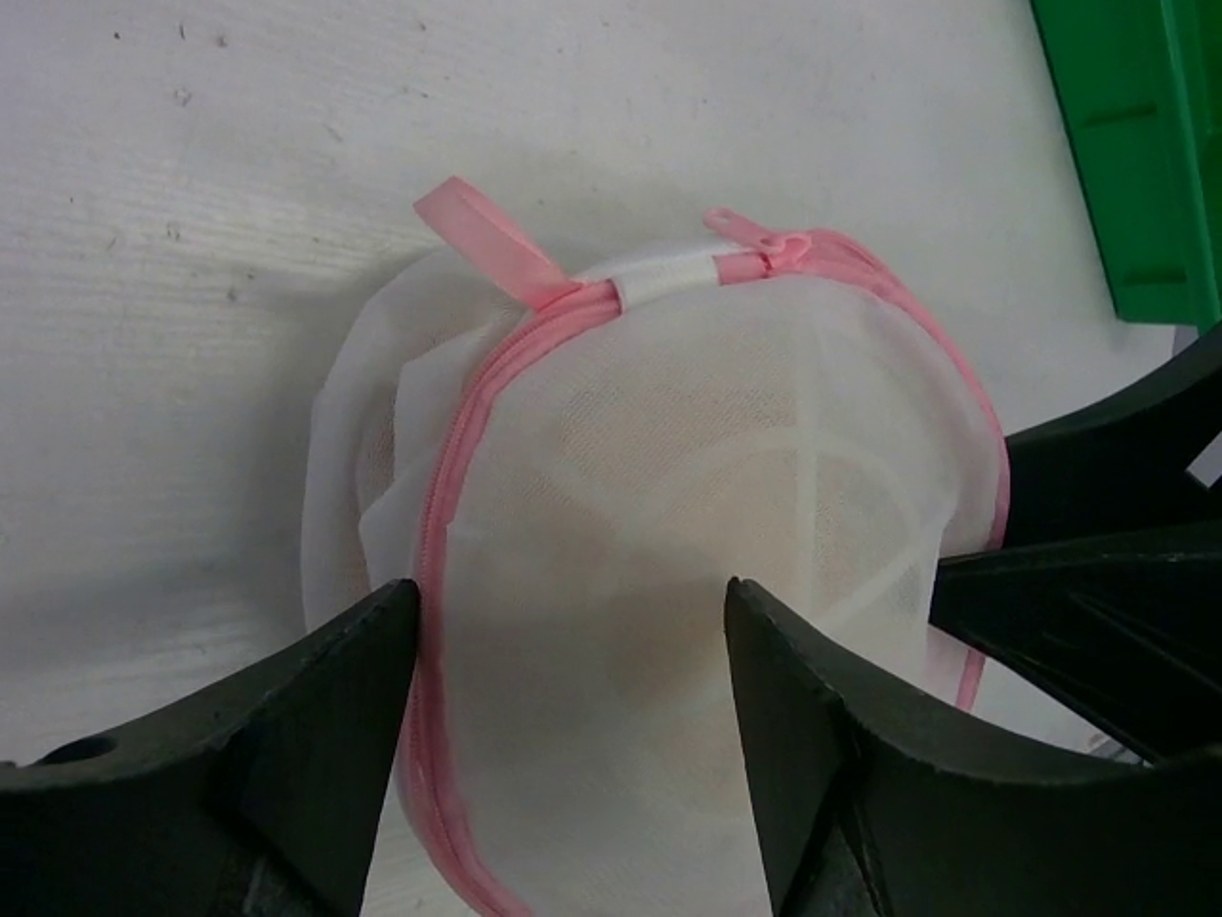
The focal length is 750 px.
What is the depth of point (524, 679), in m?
0.144
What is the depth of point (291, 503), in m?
0.192
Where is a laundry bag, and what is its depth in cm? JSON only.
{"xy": [669, 518], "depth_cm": 15.0}
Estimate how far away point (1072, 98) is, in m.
0.424
